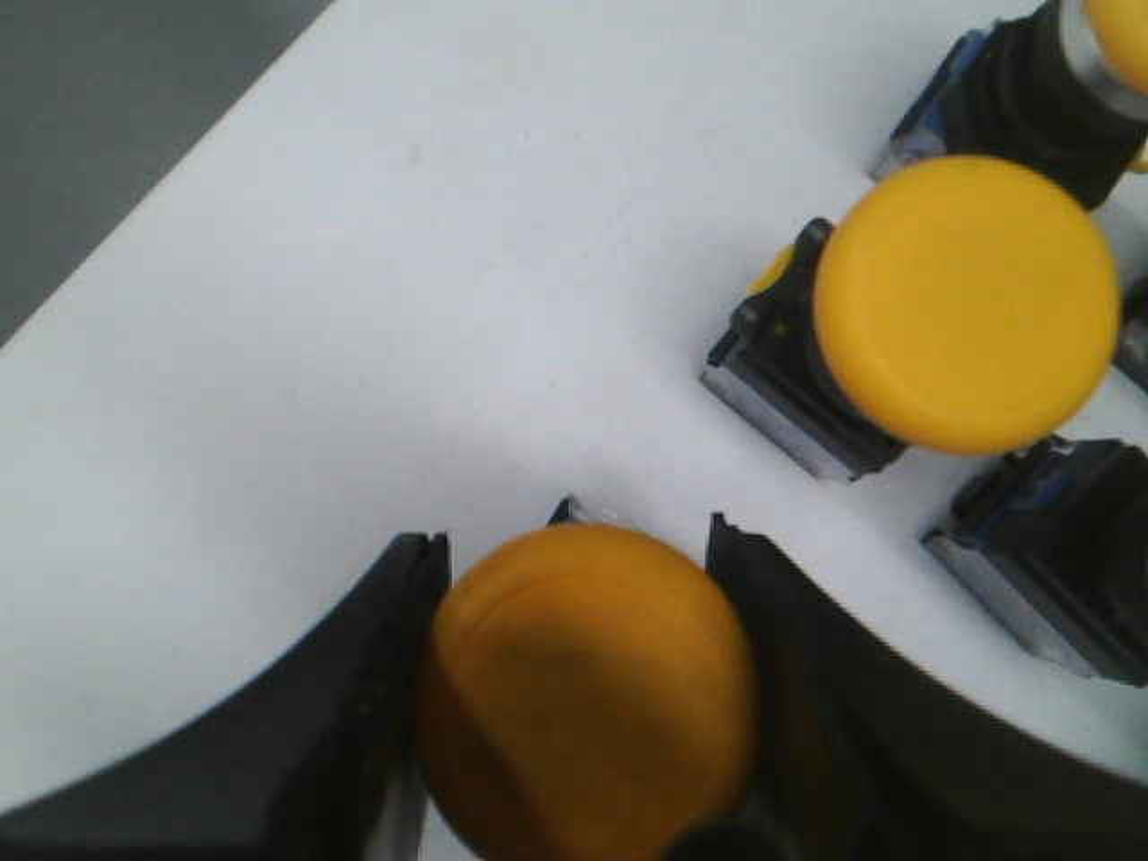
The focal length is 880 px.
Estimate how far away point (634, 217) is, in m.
0.189
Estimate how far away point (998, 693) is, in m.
0.182
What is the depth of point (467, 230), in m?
0.187
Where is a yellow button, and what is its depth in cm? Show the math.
Pixel: (965, 295)
Edges: (862, 200), (1073, 411)
Size in the image = sqrt((1073 - 862)**2 + (411 - 200)**2) = 298 px
Actual size ~ 3.7 cm
Distance = focal length * actual size / size in the image = 880 * 3.7 / 298 = 10.9 cm
